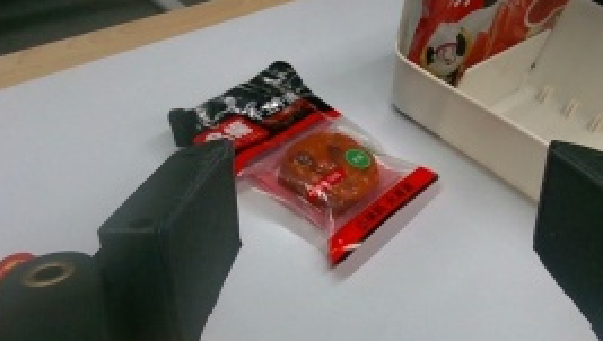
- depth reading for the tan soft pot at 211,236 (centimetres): No tan soft pot visible.
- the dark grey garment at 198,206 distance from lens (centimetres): Not in view.
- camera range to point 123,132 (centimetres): 35
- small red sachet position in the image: 326,168
